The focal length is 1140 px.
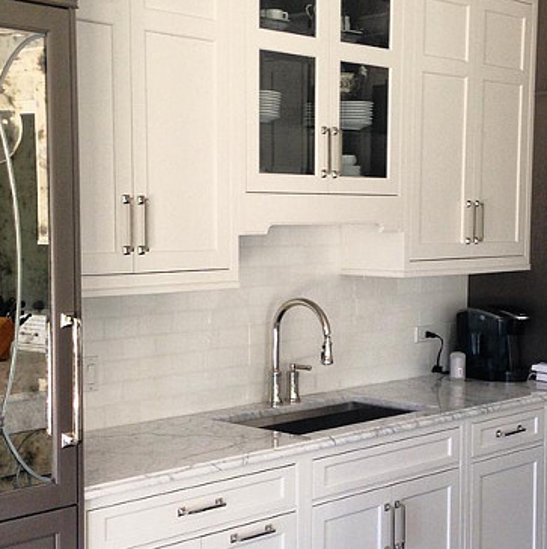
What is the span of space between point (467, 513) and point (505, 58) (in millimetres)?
1824

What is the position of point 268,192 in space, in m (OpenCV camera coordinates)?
(-0.01, -0.26, 3.67)

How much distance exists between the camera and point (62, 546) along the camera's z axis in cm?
277

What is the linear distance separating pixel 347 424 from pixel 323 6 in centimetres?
152

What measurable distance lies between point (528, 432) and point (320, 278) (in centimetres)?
101

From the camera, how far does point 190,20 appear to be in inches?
134

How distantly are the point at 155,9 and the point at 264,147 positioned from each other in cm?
59

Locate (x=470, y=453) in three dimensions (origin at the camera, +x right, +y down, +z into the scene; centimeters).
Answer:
(72, 65, 415)

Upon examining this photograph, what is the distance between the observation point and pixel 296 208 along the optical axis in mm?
3769

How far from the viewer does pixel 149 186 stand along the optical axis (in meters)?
3.31

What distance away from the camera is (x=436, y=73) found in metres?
4.30

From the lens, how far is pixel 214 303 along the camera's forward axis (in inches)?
158

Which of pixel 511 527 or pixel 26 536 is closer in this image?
pixel 26 536

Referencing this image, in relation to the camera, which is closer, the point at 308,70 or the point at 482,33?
the point at 308,70

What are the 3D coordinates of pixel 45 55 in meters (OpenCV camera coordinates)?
(-0.53, -0.51, 2.68)

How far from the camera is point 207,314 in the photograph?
3.99 m

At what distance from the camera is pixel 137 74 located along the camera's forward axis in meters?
3.26

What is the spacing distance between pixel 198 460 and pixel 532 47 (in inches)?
98.6

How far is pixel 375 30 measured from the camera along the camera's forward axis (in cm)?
404

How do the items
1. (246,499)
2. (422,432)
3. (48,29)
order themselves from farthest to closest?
(422,432) → (246,499) → (48,29)

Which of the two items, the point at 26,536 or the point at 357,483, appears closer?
the point at 26,536

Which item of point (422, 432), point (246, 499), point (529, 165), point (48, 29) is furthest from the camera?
point (529, 165)

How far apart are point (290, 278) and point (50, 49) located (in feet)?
5.92
